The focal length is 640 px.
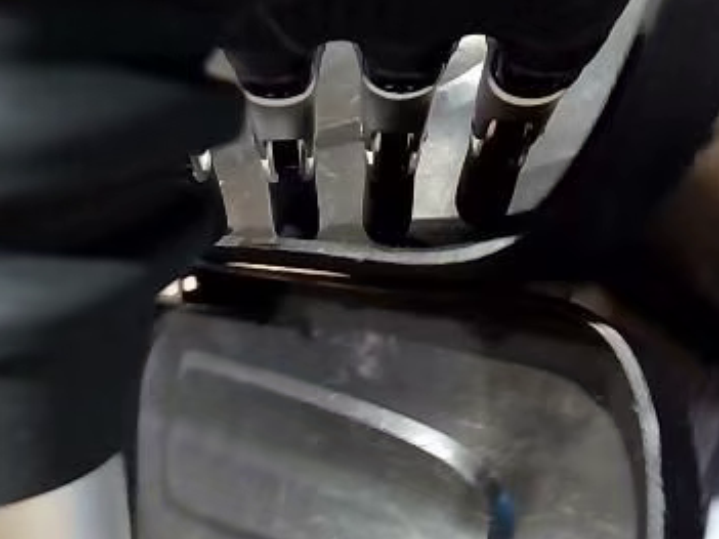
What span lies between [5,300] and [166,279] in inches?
0.61

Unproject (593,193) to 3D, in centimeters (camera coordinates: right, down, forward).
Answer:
(5.5, -1.7, 15.7)

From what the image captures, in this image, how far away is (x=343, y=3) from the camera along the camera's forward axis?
84 mm

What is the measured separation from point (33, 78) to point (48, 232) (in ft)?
0.040

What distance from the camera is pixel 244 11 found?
64 mm

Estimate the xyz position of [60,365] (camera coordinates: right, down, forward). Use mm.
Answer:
(-28, 9, 59)

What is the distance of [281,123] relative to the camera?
142 mm

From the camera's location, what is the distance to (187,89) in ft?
0.201

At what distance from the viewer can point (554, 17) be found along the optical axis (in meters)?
0.089

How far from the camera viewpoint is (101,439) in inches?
2.64

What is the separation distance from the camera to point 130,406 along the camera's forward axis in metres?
0.070

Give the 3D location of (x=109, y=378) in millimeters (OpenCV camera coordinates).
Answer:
(-25, 11, 64)

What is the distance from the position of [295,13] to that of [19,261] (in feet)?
0.159

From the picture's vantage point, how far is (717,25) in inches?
5.62

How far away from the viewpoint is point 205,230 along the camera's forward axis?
0.229 feet

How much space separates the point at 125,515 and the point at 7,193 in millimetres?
44

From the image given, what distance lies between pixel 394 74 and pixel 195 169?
0.213 feet
